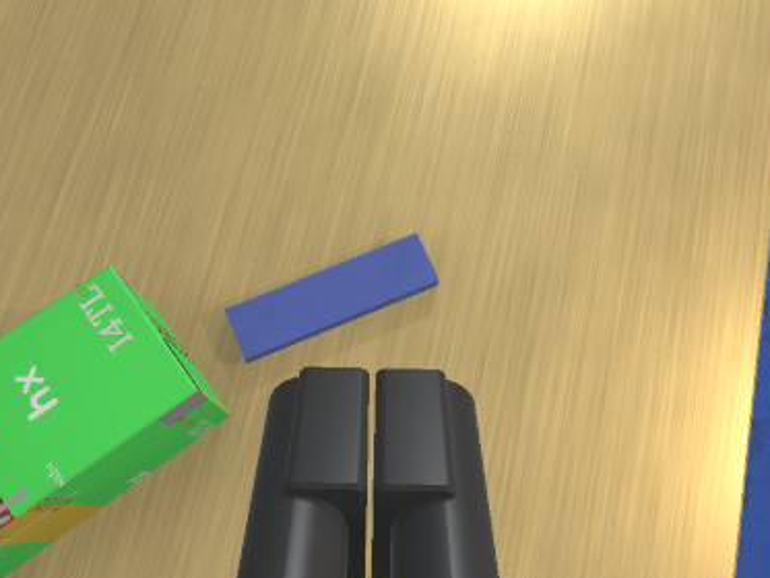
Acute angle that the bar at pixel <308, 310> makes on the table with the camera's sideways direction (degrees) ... 23 degrees
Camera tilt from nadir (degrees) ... 18 degrees
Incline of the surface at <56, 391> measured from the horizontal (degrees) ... 0 degrees
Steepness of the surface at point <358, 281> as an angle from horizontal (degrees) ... 0 degrees
